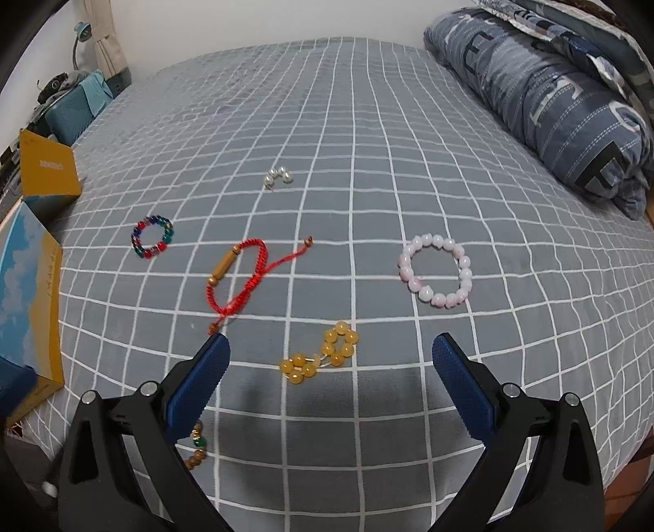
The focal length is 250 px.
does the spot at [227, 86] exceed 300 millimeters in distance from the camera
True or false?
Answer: true
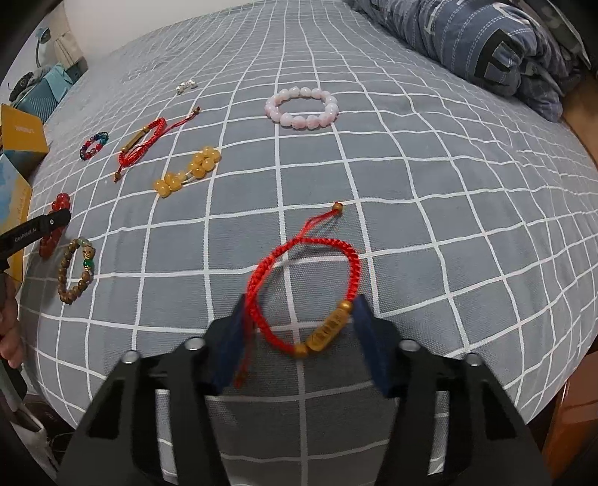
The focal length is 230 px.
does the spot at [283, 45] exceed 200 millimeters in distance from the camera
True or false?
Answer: true
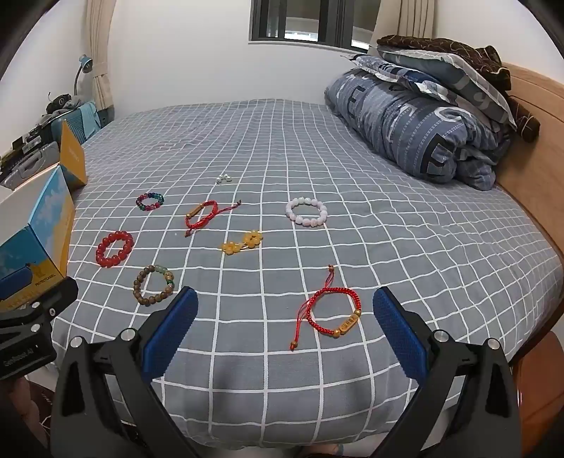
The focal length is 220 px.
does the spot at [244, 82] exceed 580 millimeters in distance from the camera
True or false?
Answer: true
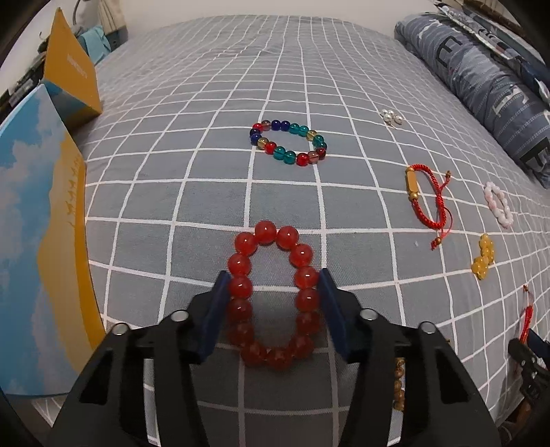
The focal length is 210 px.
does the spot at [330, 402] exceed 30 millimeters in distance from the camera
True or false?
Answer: true
